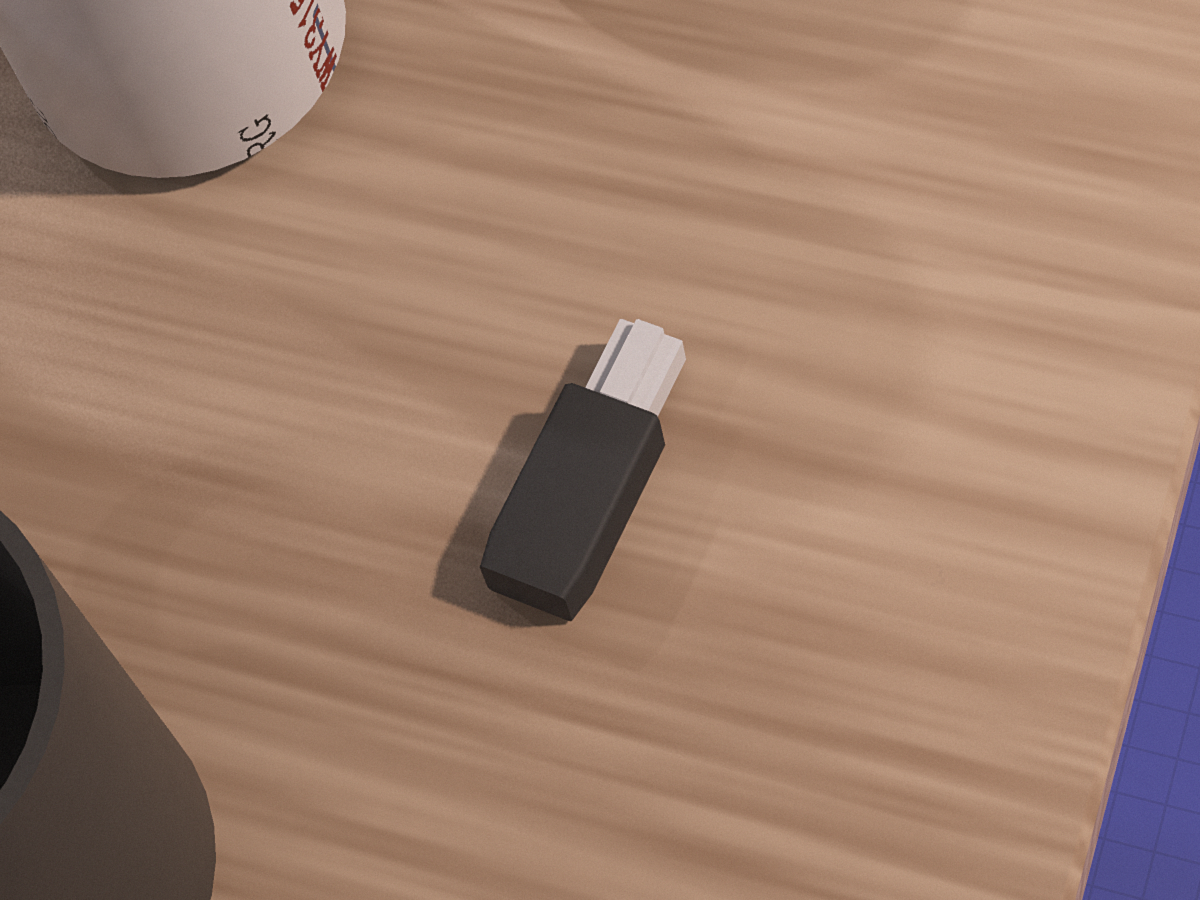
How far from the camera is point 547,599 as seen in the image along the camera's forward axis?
0.473m

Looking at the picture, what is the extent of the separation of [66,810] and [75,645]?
0.89 inches

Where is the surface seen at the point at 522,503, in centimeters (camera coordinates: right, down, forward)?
(-1.3, 0.9, 47.6)

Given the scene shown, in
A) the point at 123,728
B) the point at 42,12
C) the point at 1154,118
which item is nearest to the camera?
the point at 123,728

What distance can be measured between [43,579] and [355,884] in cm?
9.2

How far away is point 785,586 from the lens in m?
0.477

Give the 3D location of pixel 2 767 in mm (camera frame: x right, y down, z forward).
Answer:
(-98, 52, 476)

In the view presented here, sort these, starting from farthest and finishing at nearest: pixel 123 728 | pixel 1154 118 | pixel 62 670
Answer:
pixel 1154 118 > pixel 123 728 > pixel 62 670

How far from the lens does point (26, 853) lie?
15.51 inches

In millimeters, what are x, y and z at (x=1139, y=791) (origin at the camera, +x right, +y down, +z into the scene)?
(254, 161, 1371)

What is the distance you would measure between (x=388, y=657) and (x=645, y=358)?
6.5 centimetres

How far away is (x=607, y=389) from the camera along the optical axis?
1.587ft

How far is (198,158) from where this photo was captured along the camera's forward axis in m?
0.513

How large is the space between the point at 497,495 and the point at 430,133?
0.073 metres

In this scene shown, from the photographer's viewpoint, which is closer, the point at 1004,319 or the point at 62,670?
the point at 62,670

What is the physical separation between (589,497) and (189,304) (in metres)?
0.087

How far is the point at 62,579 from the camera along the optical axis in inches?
19.43

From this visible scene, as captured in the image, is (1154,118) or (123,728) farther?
(1154,118)

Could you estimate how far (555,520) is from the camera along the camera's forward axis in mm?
474

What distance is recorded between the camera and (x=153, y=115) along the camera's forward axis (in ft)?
1.637

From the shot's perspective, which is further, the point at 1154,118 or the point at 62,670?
the point at 1154,118

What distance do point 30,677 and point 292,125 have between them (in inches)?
4.35

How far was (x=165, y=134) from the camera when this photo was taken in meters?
0.505
